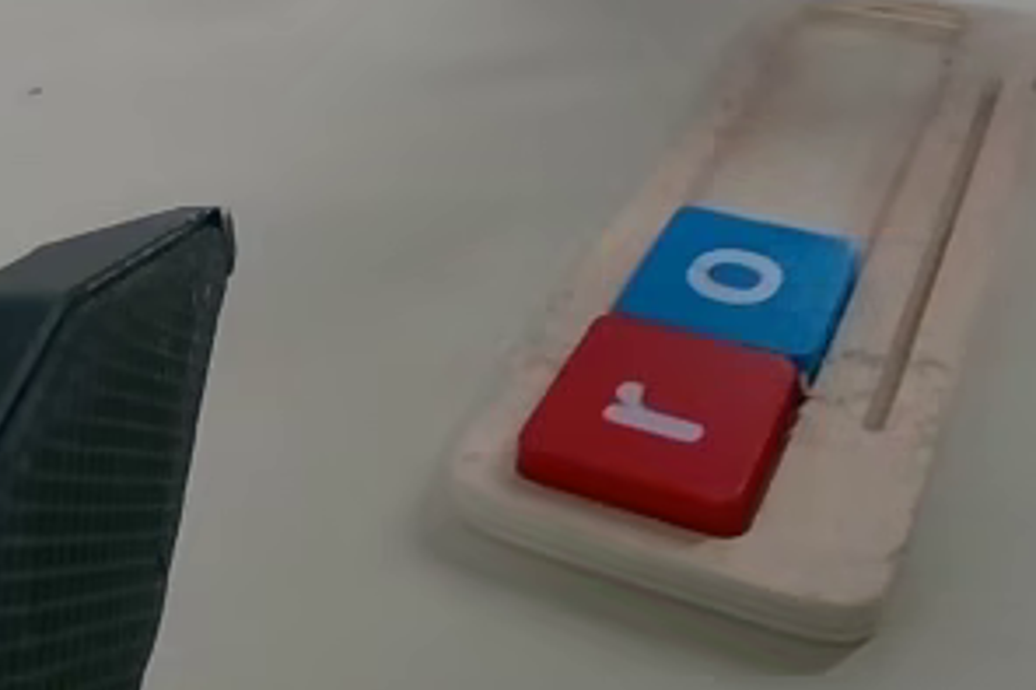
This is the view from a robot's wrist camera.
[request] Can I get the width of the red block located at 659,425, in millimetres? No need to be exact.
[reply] About 30 millimetres, judging by the image.
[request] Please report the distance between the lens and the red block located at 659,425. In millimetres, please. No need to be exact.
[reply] Close to 173 millimetres.
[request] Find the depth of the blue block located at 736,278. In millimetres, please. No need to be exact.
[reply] Somewhere near 198 millimetres.
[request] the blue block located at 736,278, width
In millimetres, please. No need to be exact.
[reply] It measures about 29 millimetres.
